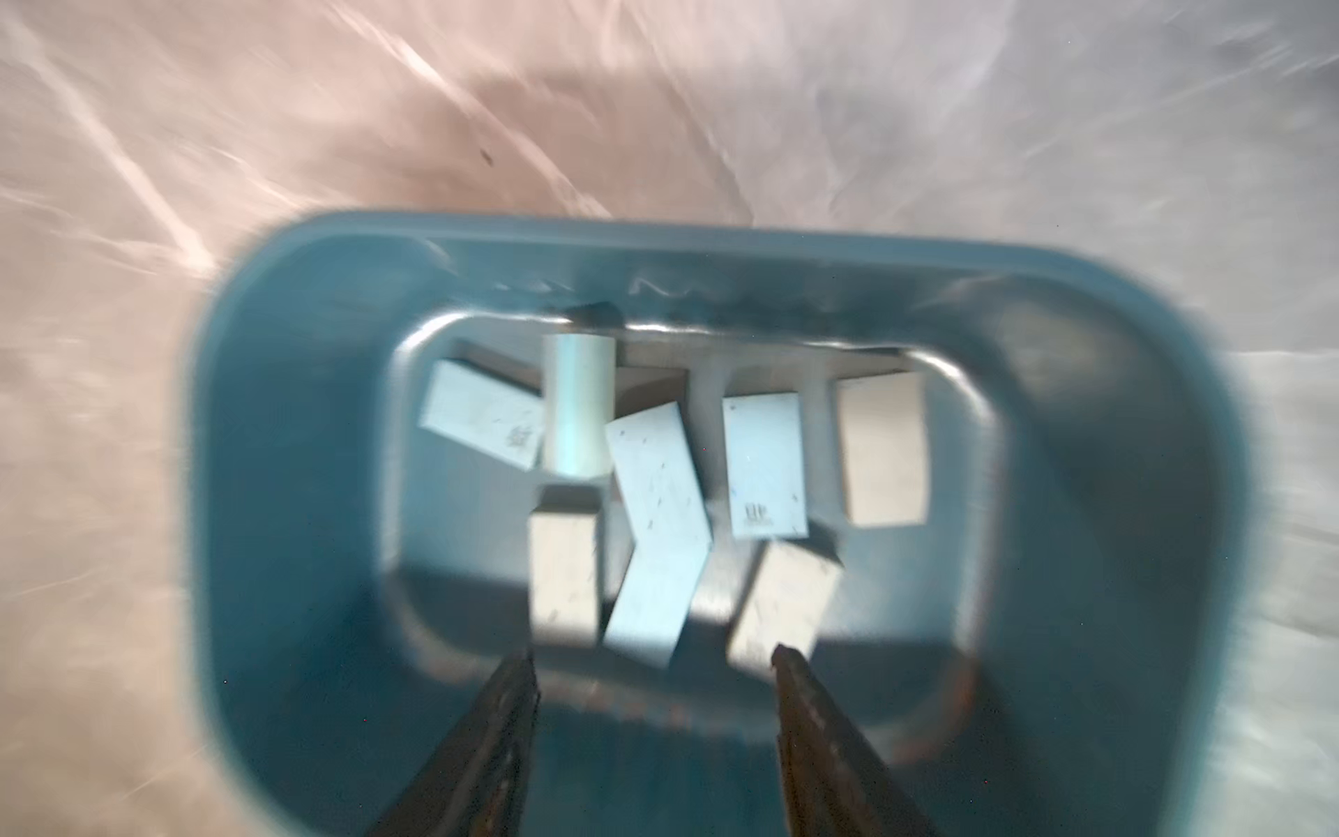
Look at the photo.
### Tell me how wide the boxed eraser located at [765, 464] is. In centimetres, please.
Best guess: 2.5 centimetres.

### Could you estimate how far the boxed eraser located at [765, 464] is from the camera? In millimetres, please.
I'd estimate 155 millimetres.

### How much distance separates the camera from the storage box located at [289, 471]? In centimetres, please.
It's 14.9 centimetres away.

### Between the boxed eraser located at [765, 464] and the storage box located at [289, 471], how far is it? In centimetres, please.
Roughly 15.3 centimetres in a straight line.

